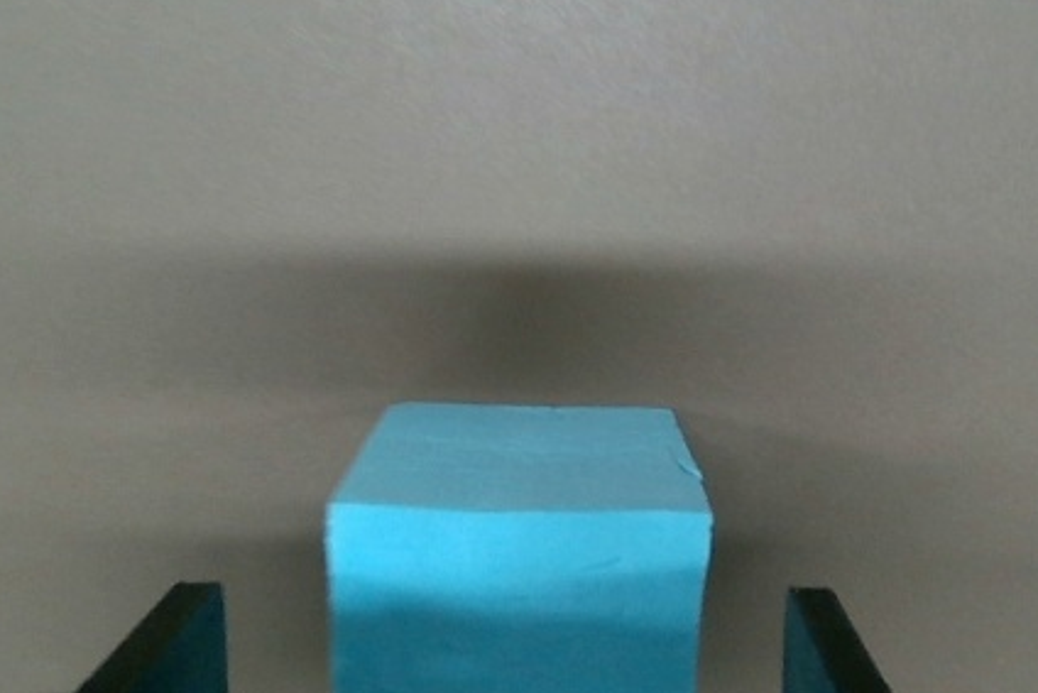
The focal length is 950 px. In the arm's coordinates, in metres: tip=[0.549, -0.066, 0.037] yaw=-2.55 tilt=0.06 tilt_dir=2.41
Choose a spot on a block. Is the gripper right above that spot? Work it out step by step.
Block: pixel (515, 547)
Spot straight below the gripper: (508, 609)
Error right in the image: about 0.002 m
Error up in the image: about 0.018 m
Image right, in the arm's axes = (cos(yaw), sin(yaw)) = (cos(-2.55), sin(-2.55)) = (-0.830, -0.558)
Image up, in the arm's axes = (-sin(yaw), cos(yaw)) = (0.558, -0.830)
Move = error right * image right + error up * image up = 0.002 * (-0.830, -0.558) + 0.018 * (0.558, -0.830) = (0.008, -0.016) m
Target = tip + move = (0.549, -0.066) + (0.008, -0.016) = (0.557, -0.082) m
Length of the move = sqrt(0.008^2 + (-0.016)^2) = 0.018 m
Lined up (within 0.02 m)? 0.018 < 0.02, so yes
